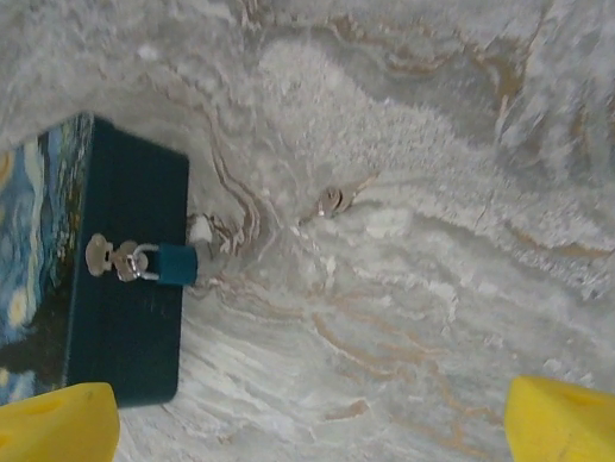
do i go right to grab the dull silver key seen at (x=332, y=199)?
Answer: Yes
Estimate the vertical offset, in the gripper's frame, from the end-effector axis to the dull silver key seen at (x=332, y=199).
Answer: Down 0.021 metres
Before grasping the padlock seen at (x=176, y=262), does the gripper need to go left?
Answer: Yes
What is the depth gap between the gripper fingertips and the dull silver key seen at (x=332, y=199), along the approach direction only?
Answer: 0.162 metres
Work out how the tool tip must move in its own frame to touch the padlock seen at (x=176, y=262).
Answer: Left 0.079 metres, down 0.069 metres, forward 0.179 metres
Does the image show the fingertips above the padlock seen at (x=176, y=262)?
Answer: No
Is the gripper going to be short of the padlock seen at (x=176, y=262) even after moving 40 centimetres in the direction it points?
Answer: No
